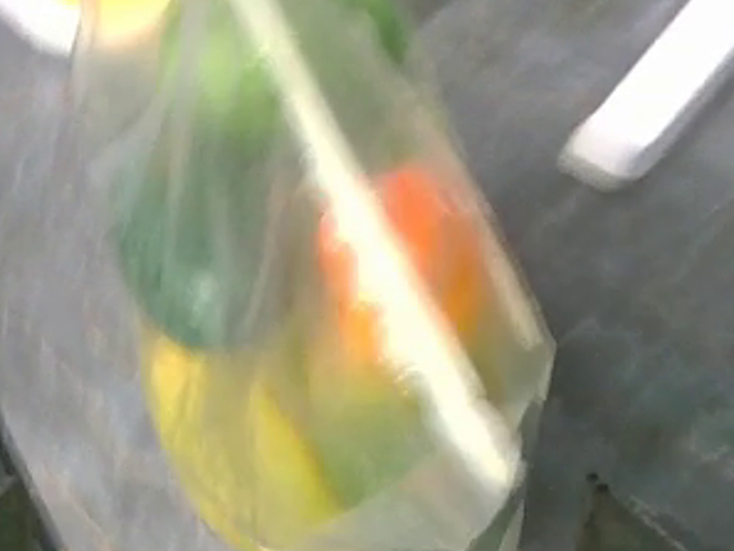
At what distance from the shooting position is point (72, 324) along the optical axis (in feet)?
1.594

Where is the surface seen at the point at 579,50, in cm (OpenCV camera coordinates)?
(9.8, -10.3, 46.6)

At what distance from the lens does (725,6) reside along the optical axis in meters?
0.428

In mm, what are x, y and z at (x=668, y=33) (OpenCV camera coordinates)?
(128, -102, 431)

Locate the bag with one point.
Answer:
(295, 273)

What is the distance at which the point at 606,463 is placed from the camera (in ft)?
1.237

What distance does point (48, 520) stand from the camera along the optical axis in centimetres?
44.1

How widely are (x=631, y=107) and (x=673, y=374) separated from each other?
0.114 meters

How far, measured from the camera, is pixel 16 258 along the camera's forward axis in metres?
0.518

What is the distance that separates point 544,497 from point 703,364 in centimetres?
8.1

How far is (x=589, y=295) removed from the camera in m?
0.411

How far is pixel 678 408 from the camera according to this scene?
37.9 centimetres

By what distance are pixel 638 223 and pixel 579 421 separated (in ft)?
0.296

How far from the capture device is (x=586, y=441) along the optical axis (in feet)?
1.258

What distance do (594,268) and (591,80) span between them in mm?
95
